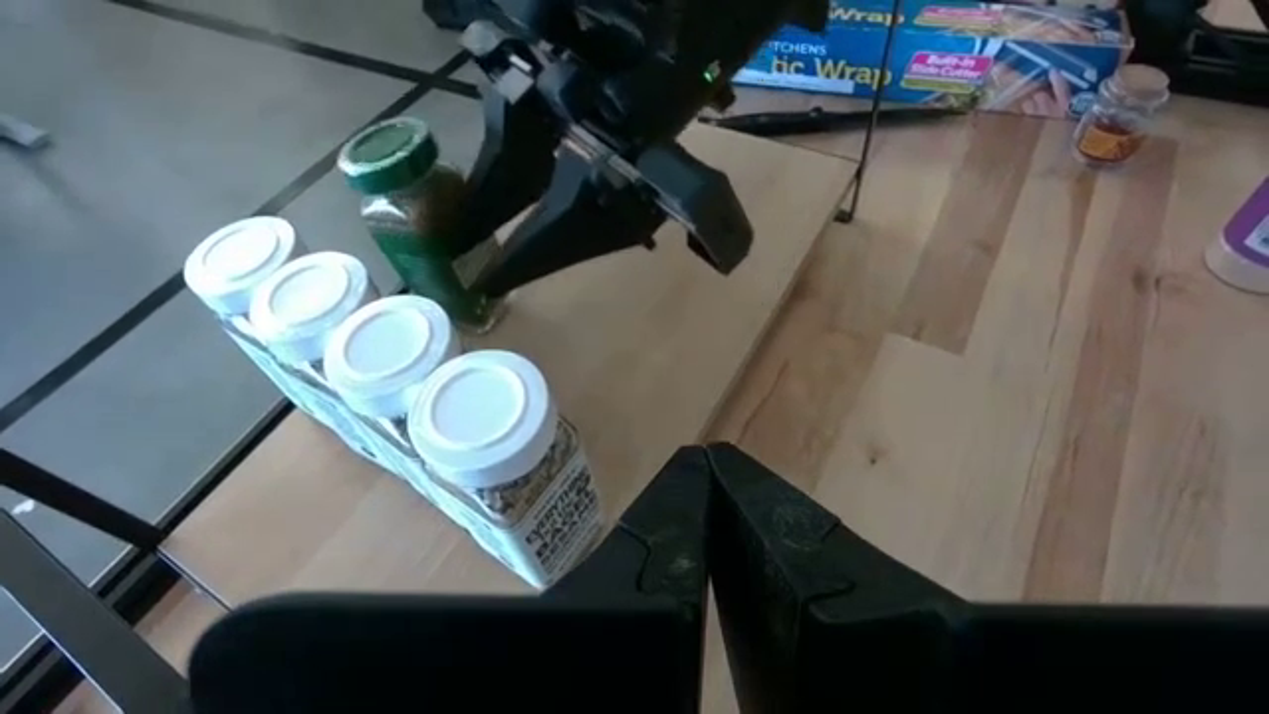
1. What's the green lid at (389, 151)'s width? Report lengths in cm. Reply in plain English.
The breadth of the green lid at (389, 151) is about 4.1 centimeters.
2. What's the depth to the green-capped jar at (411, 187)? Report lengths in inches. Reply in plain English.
The z-distance from the camera to the green-capped jar at (411, 187) is 11.2 inches.
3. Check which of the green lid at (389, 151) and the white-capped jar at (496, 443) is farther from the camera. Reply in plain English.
For the green lid at (389, 151) versus the white-capped jar at (496, 443), the deeper object is the green lid.
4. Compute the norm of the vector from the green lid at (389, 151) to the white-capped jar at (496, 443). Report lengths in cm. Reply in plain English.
The 3D distance between the green lid at (389, 151) and the white-capped jar at (496, 443) comes to 16.1 centimeters.
